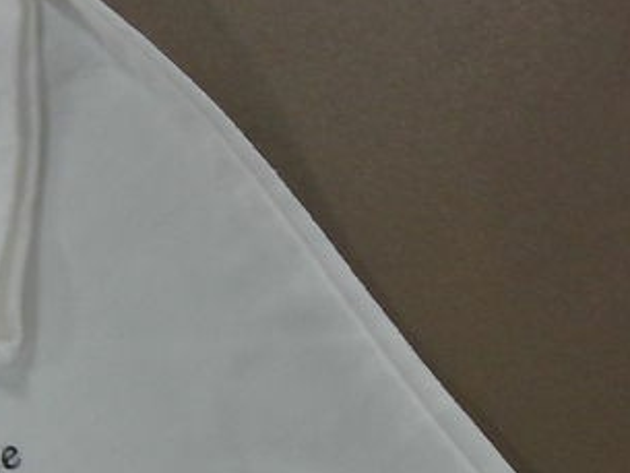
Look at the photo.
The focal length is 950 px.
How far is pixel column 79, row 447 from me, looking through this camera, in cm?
24.7cm.
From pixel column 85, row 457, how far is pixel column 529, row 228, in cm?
12.7cm.
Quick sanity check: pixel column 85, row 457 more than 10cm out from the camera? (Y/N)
Y.
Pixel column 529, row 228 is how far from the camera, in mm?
221mm.
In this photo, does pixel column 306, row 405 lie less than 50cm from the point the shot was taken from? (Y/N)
Y.
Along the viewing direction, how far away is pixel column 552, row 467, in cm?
20.6cm.
